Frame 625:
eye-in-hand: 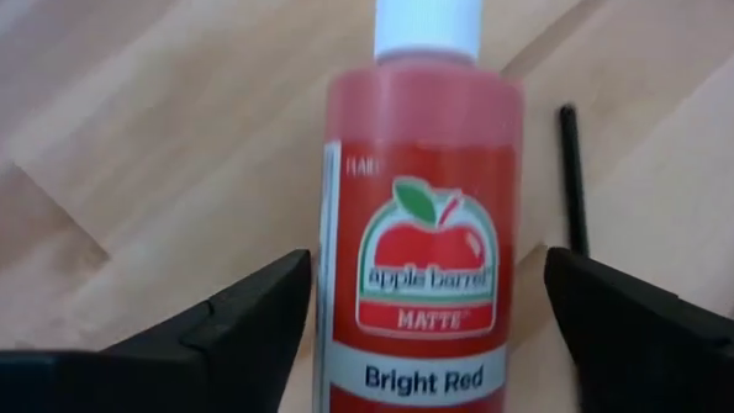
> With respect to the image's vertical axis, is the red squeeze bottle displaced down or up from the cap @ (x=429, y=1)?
down
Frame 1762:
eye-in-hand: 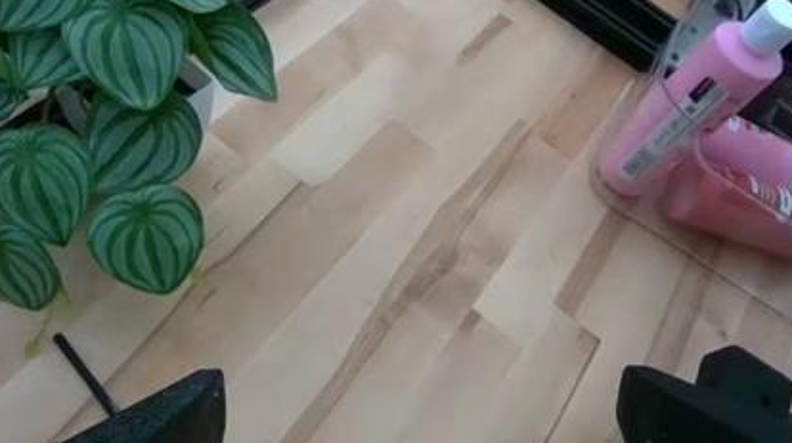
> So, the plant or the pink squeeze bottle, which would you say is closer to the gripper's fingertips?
the plant
